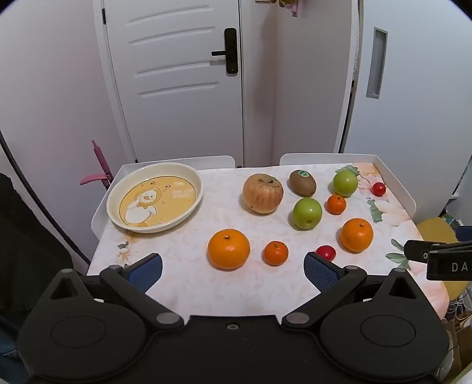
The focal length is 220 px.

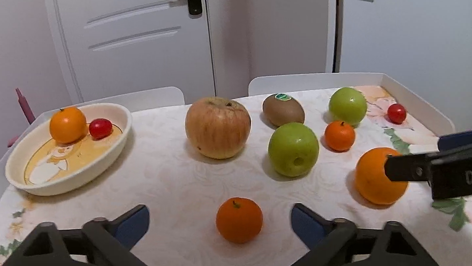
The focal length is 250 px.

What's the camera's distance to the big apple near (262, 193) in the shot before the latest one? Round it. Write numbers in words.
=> Thirty-seven centimetres.
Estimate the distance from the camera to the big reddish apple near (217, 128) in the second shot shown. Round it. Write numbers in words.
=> Twenty-four centimetres.
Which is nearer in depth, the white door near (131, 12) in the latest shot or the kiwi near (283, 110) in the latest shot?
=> The kiwi.
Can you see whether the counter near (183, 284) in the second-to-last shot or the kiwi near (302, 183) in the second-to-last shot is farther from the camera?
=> The kiwi.
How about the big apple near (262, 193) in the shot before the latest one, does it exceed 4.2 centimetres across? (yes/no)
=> Yes.
